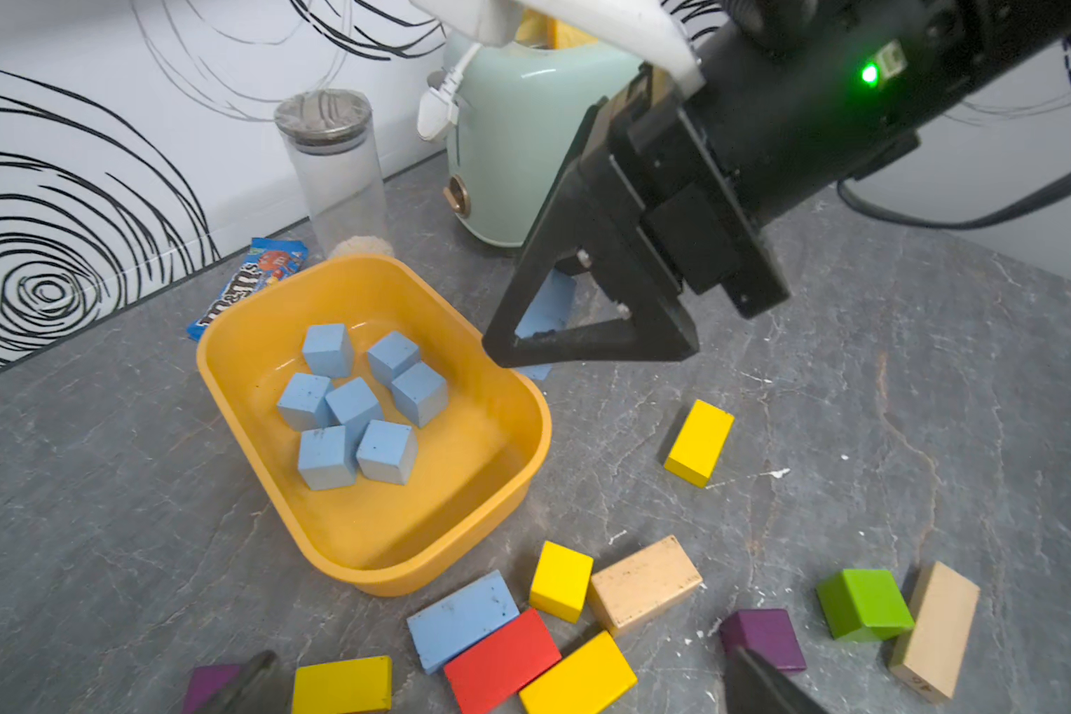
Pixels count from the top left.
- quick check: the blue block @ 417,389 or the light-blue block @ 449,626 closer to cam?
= light-blue block
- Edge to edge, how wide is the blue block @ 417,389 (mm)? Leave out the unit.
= 39
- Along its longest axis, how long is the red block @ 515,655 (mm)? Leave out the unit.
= 59
